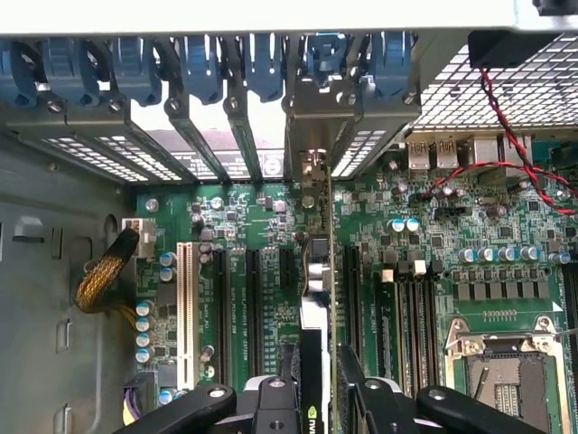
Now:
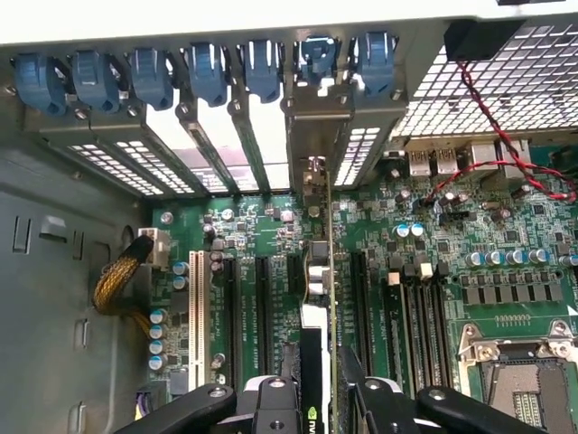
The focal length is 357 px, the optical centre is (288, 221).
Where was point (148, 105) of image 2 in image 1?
[133, 100]
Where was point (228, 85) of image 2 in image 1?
[224, 79]
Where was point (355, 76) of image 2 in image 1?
[366, 75]
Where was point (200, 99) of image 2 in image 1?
[192, 96]
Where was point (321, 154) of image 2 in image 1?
[321, 147]
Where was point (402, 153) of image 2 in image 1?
[402, 145]
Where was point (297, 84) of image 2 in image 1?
[300, 79]
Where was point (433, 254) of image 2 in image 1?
[426, 249]
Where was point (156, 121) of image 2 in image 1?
[142, 116]
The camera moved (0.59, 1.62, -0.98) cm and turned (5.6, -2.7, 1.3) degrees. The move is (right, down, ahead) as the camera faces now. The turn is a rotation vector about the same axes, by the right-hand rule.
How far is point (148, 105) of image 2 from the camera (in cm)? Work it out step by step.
Same point in image 1: (133, 100)
Lens distortion: small
Without the rotation = (133, 100) rotated by (-5.6, 2.7, -1.3) degrees = (154, 143)
Shift in y = 143 - 105 = 38 px
Pixels from centre = 143 - 221 = -78 px
Depth = (focal length * move down - pixels from centre * move ahead) / shift = (357 * 1.62 - (-78) * (-0.98)) / 38 = (578.34 - 76.44) / 38 = 501.9 / 38 = 13.2 cm
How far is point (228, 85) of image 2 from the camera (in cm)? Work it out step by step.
Same point in image 1: (224, 79)
Lens distortion: small
Without the rotation = (224, 79) rotated by (-5.6, 2.7, -1.3) degrees = (240, 120)
Shift in y = 120 - 85 = 35 px
Pixels from centre = 120 - 221 = -101 px
Depth = (focal length * move down - pixels from centre * move ahead) / shift = (357 * 1.62 - (-101) * (-0.98)) / 35 = (578.34 - 98.98) / 35 = 479.36 / 35 = 13.7 cm
